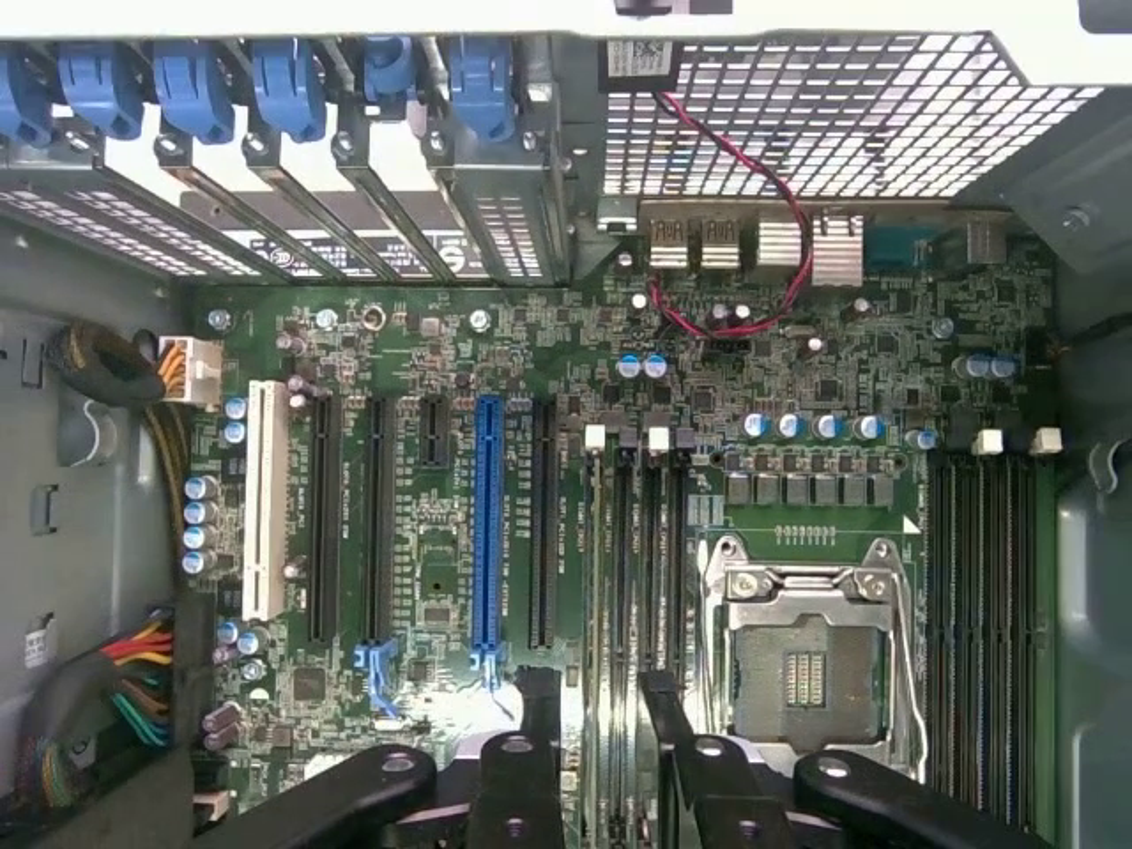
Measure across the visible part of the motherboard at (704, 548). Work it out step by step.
Physical size ≈ 31.4 cm
Endpoints: (191, 579), (1041, 528)
Size in the image = √((1041 − 191)² + (579 − 528)²) = 852 px
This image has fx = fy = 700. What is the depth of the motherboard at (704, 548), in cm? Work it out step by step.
Depth = focal length × physical size / size in the image = 700 × 31.4 / 852 = 25.8 cm
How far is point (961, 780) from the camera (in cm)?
24.7
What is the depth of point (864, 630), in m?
0.250
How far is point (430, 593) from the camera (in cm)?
25.9
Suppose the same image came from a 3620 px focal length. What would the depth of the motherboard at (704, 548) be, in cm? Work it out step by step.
Depth = focal length × physical size / size in the image = 3620 × 31.4 / 852 = 133.4 cm
